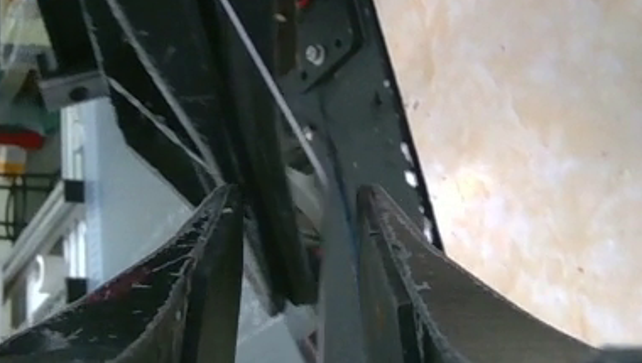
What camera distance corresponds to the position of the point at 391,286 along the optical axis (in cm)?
9.5

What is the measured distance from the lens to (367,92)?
46.0 cm

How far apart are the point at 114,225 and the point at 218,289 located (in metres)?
0.704

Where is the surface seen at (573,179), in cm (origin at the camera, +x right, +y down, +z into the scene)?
(11.5, -0.1, 33.5)

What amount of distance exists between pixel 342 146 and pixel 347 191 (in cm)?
3.0

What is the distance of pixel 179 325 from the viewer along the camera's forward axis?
8.2 cm

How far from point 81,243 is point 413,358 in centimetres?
83.1

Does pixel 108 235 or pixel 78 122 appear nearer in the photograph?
pixel 108 235

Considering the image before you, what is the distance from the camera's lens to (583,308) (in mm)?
328

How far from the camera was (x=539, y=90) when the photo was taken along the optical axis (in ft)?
1.163

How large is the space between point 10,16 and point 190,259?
90.1cm

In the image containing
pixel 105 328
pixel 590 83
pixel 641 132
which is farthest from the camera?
pixel 590 83

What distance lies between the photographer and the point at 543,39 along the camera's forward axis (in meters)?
0.354

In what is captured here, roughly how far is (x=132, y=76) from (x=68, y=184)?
69.6cm

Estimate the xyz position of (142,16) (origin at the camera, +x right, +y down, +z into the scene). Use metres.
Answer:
(-0.041, -0.038, 0.163)

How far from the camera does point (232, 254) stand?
11.6 cm

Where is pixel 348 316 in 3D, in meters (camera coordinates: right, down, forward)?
(0.017, 0.079, 0.448)

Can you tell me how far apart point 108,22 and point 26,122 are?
3637 mm

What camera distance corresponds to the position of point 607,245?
1.049 ft

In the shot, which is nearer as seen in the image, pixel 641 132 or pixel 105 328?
pixel 105 328

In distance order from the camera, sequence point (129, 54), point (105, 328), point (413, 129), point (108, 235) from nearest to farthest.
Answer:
point (105, 328) < point (129, 54) < point (413, 129) < point (108, 235)

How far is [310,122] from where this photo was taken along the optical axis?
503 millimetres

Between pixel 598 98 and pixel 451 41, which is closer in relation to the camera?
pixel 598 98
